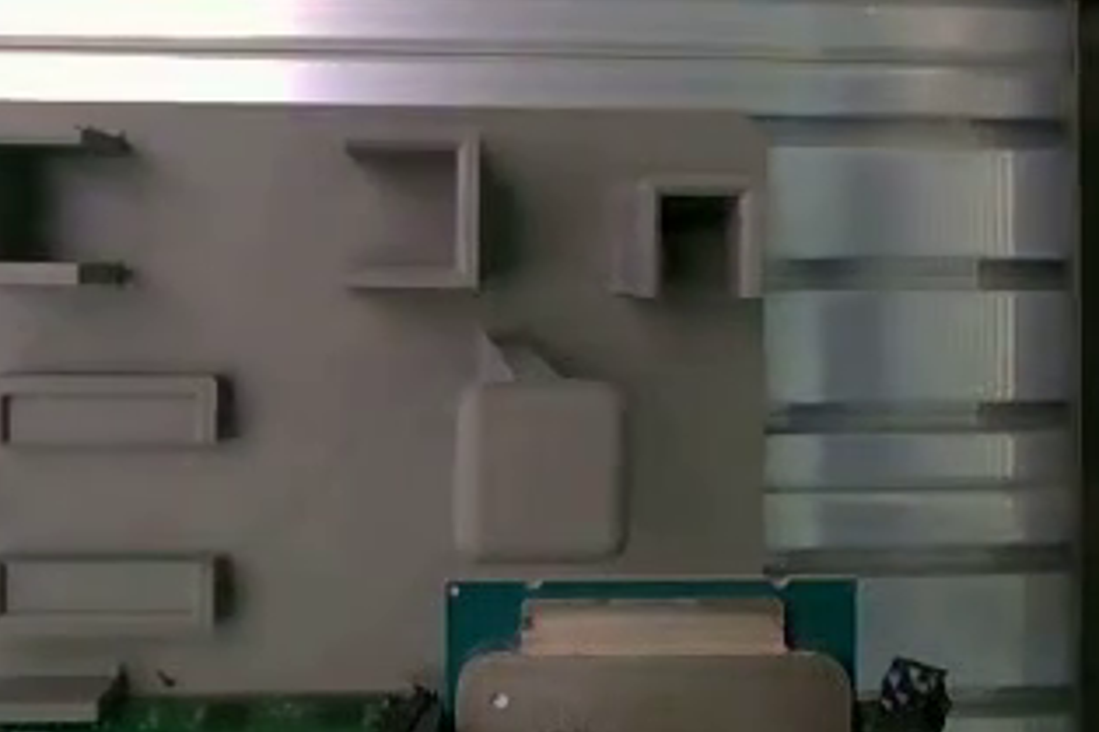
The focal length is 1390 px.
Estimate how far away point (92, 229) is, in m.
0.364
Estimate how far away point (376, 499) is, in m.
0.366
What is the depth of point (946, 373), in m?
0.387
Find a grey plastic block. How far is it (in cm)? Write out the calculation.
Position in the image: (54, 411)
Opposite edges: (1, 415), (218, 415)
Size in pixels = 218 - 1 = 217 px
Actual size ≈ 5.5 cm
Distance from the camera = focal length * actual size / size in pixels = 1390 * 5.5 / 217 = 35.2 cm
